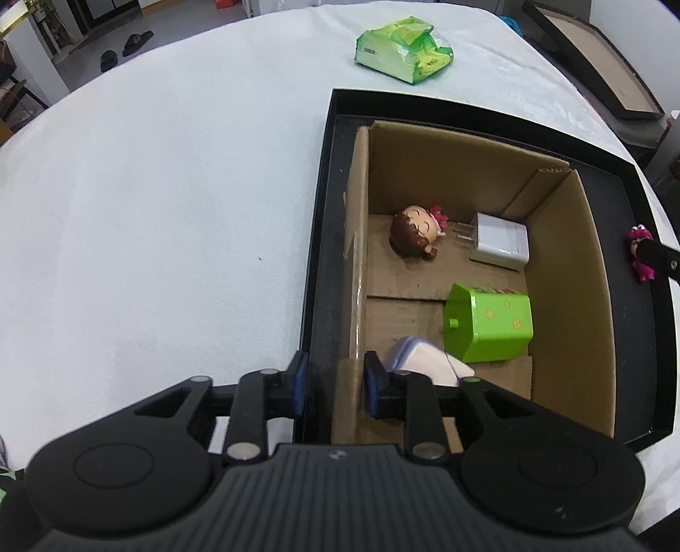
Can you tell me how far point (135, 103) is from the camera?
1.107 feet

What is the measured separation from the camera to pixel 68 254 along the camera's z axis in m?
0.251

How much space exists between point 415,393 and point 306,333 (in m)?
0.123

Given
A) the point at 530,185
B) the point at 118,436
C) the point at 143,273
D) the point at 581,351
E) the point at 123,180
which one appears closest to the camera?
the point at 118,436

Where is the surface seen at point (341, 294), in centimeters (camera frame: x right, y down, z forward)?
(0.4, 0.8, 23.3)

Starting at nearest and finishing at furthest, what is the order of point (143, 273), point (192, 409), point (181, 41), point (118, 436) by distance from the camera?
point (118, 436)
point (192, 409)
point (143, 273)
point (181, 41)

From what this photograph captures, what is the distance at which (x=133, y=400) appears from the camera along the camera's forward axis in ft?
0.668

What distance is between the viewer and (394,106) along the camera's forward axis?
0.285 metres

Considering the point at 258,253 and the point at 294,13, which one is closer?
the point at 258,253

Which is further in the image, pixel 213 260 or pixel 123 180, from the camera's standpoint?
pixel 123 180

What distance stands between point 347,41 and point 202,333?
1.489 ft

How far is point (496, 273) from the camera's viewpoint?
23.5 cm

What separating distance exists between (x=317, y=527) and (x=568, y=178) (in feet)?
0.791

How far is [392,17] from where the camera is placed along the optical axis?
0.419 m

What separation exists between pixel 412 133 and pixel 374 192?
61 millimetres

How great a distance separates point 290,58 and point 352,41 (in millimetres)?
107

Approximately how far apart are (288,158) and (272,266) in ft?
0.373

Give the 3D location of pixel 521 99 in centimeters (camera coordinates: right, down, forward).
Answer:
(26.9, -26.8, 34.4)

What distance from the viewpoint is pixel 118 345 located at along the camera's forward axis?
0.718 ft

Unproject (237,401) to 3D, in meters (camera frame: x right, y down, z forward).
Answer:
(-0.028, 0.033, 0.082)

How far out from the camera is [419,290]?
0.229 meters

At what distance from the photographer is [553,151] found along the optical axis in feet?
0.966

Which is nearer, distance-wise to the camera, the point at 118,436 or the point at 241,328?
the point at 118,436
